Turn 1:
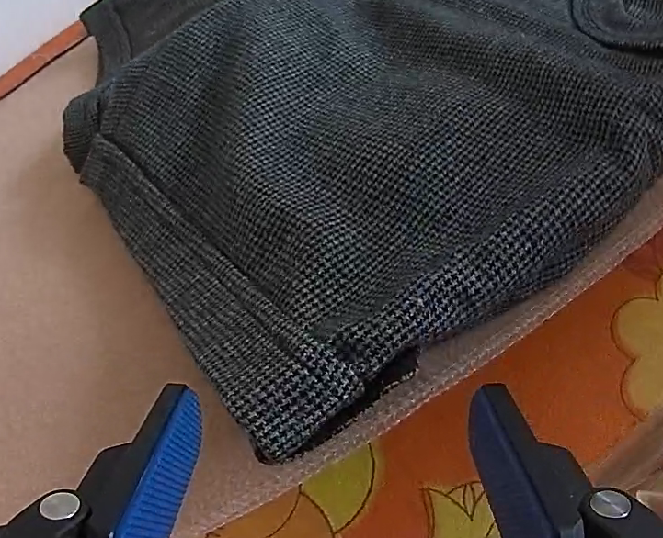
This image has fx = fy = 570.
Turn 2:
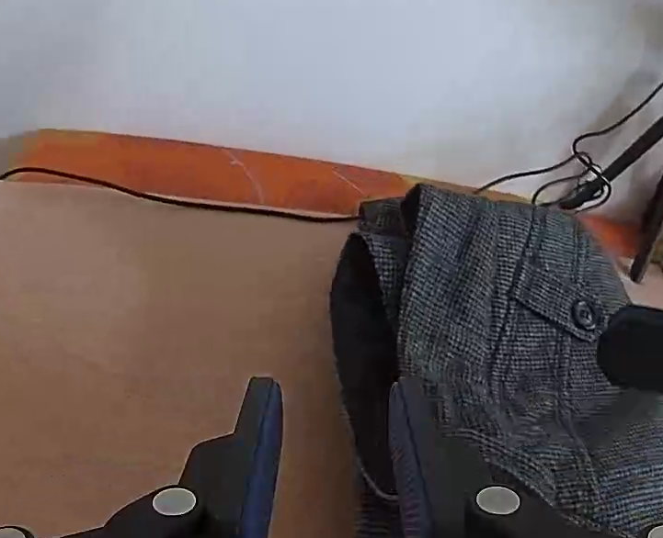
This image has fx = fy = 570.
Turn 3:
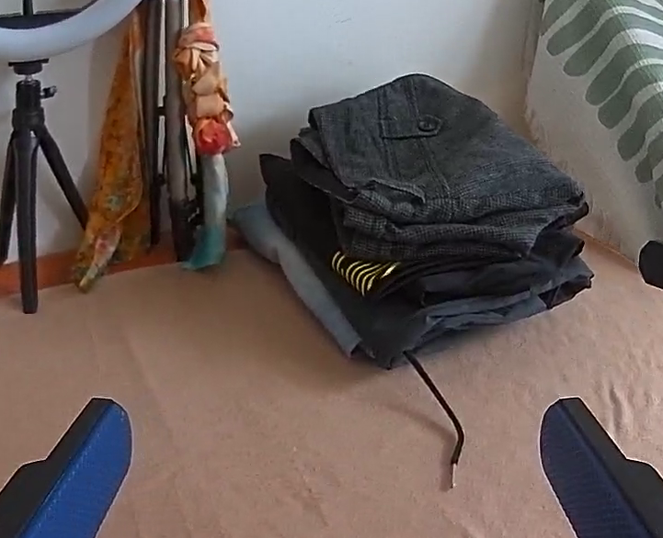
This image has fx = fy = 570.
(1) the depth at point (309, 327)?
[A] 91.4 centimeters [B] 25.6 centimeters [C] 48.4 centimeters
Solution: [C]
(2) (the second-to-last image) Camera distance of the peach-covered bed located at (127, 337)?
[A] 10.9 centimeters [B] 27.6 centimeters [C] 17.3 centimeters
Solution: [B]
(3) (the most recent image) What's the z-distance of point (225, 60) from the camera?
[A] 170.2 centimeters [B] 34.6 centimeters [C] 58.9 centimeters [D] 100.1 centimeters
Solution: [C]
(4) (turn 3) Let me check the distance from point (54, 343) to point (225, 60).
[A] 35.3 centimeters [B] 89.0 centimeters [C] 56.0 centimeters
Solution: [A]
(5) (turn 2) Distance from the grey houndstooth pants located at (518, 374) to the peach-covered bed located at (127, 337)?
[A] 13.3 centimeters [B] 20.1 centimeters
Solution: [B]
